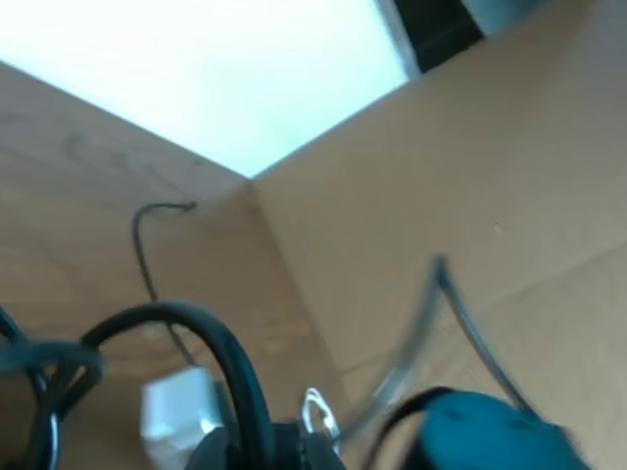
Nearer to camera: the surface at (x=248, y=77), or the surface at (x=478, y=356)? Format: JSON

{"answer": "surface at (x=248, y=77)"}

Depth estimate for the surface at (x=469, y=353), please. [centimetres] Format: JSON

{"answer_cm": 98.9}

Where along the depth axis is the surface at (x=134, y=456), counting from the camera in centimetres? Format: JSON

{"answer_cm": 46.2}

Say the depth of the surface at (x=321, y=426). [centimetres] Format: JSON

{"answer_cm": 84.8}

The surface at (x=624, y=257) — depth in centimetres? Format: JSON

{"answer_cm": 93.6}

